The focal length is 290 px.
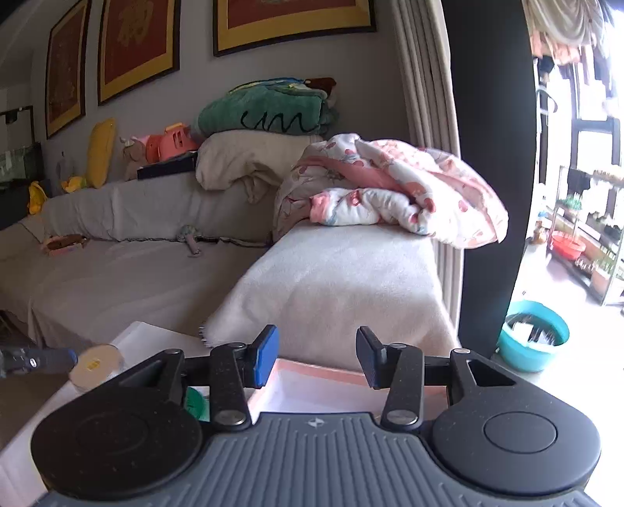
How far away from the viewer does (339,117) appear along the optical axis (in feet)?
3.249

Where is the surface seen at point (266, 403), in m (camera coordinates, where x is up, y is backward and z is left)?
(-0.145, -0.277, 0.053)

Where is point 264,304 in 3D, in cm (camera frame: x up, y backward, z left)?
(-4.8, -34.9, 6.4)

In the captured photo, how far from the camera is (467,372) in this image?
72 millimetres

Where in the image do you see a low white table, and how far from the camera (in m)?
(148, 331), 0.446 m

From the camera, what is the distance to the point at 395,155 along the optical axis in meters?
0.476

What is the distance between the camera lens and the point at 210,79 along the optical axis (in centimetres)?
104.2

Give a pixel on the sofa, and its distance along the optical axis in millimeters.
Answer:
(117, 273), 823 millimeters

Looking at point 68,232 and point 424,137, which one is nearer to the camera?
point 424,137

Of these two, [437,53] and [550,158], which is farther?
[550,158]

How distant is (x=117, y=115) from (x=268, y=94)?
1.090 meters

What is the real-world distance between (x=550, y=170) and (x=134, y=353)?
342.0 centimetres

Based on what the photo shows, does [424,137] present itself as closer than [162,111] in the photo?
Yes

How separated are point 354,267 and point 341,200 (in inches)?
6.53

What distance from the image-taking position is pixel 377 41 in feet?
2.741

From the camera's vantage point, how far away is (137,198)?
3.642 ft

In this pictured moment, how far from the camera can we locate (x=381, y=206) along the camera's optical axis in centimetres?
44.1

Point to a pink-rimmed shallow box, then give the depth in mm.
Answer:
(312,375), 292 mm

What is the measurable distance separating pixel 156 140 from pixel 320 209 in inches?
46.12

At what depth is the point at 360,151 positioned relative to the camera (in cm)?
50.3
